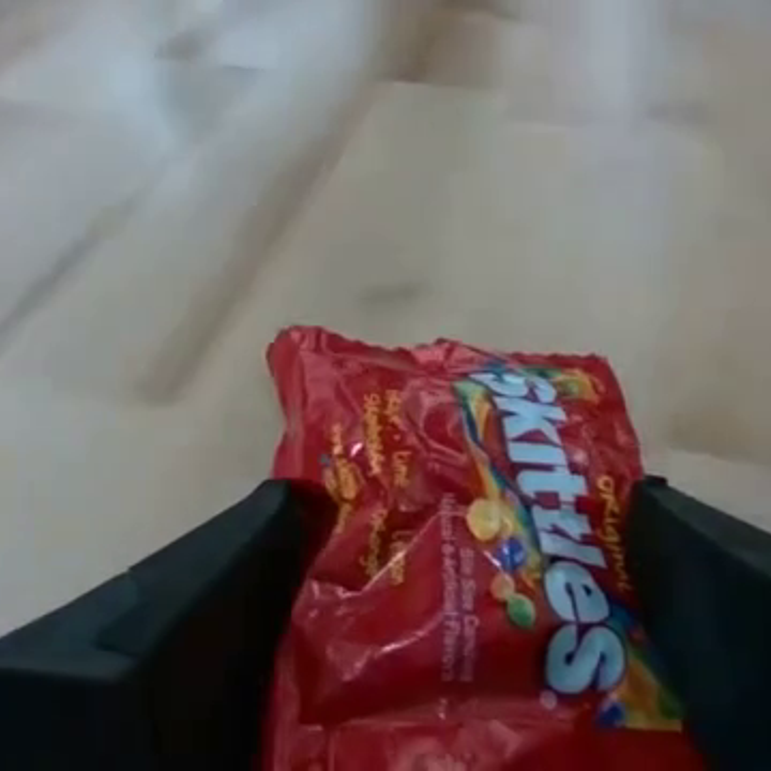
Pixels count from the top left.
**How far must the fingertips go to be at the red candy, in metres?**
Close to 0.028 metres.

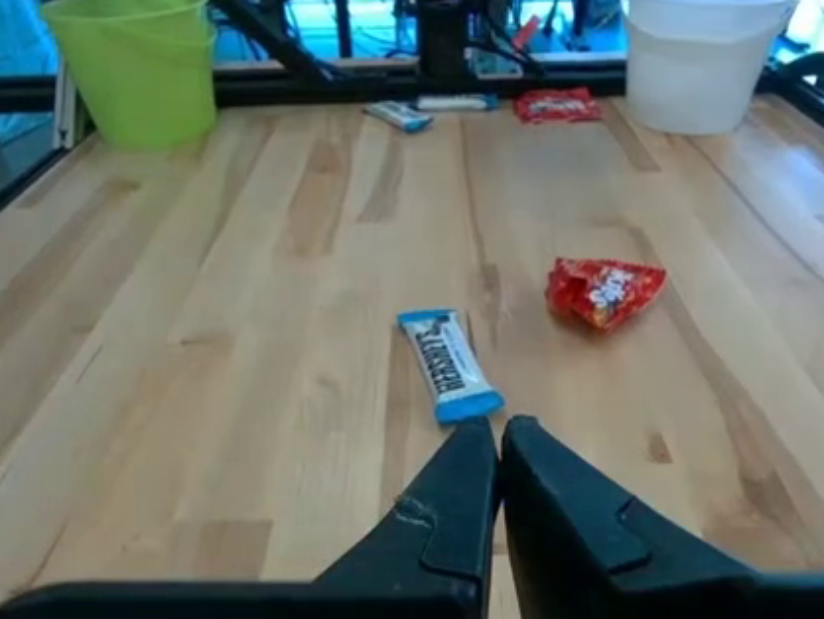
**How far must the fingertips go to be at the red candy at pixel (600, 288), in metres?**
Close to 0.279 metres.

